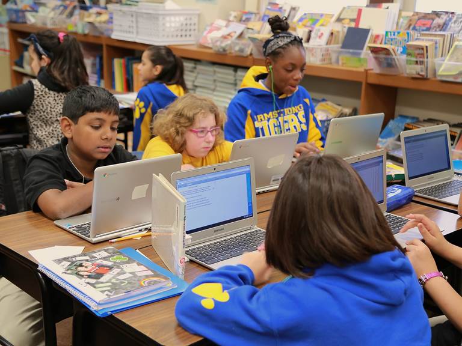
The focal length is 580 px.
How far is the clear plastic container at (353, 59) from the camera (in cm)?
362.1
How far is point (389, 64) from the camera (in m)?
3.31
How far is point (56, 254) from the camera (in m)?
1.71
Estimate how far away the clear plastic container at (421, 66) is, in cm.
315.0
